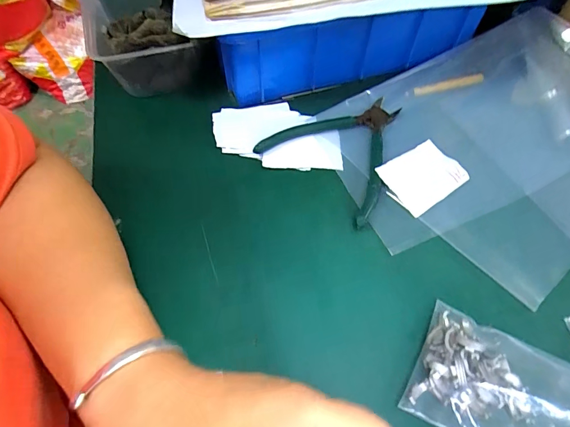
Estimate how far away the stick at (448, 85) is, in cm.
38.4
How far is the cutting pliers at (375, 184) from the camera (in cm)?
33.8
